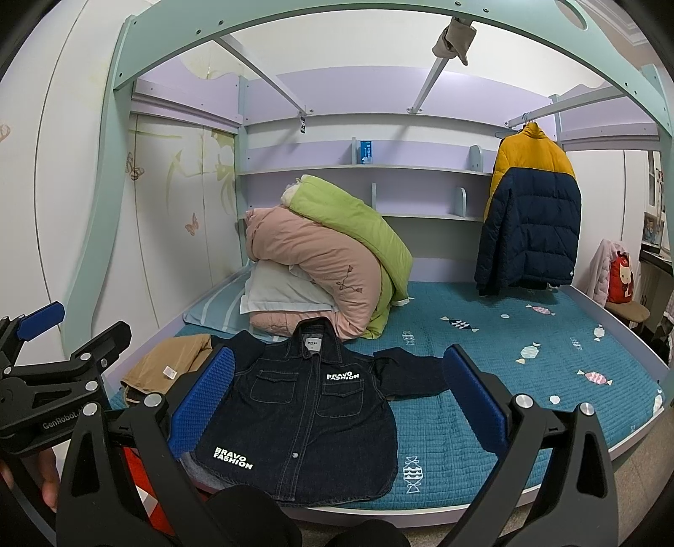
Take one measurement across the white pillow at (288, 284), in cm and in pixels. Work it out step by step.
Actual size ≈ 14.9 cm
Edge pixels: (288, 266), (289, 310)
Size in pixels = √((289 − 288)² + (310 − 266)²) = 44 px
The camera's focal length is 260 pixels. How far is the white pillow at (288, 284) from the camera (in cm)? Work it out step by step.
Depth = focal length × actual size / size in pixels = 260 × 14.9 / 44 = 88.0 cm
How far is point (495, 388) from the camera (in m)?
0.073
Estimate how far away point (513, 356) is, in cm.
65.4
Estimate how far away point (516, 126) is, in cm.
91.0
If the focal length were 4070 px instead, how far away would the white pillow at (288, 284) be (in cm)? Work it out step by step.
Depth = focal length × actual size / size in pixels = 4070 × 14.9 / 44 = 1378.2 cm
